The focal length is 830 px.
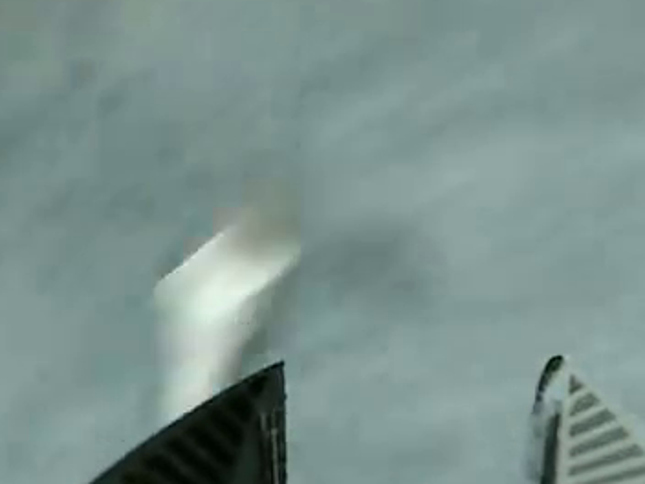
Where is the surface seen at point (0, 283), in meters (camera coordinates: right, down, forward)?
(-0.073, 0.009, 0.190)

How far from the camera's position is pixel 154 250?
0.176 m

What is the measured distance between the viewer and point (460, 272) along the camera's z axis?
0.155 meters

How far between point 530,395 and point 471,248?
0.098 ft

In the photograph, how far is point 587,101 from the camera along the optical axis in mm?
143

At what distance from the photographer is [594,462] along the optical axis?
0.333 feet

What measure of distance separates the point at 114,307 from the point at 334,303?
0.167 feet

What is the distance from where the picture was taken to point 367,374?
0.165 meters

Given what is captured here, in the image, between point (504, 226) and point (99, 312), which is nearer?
point (504, 226)

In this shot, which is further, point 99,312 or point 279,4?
point 99,312

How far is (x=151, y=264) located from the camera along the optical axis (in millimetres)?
177

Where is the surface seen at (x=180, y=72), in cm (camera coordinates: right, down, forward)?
(-2.8, -3.4, 16.7)

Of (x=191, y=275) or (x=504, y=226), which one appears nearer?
(x=504, y=226)

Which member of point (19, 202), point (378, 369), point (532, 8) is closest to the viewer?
point (532, 8)

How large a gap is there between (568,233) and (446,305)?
26 mm

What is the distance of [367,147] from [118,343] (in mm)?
72

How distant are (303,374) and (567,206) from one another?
2.46 inches

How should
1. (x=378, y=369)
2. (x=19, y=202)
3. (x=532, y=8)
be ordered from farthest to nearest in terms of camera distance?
(x=19, y=202) → (x=378, y=369) → (x=532, y=8)

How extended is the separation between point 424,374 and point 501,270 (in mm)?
26

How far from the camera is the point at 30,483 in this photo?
198 mm

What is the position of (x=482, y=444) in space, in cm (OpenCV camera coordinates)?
(3.1, 3.9, 16.0)

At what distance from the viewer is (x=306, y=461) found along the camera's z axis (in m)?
0.173

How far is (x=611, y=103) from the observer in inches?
5.60
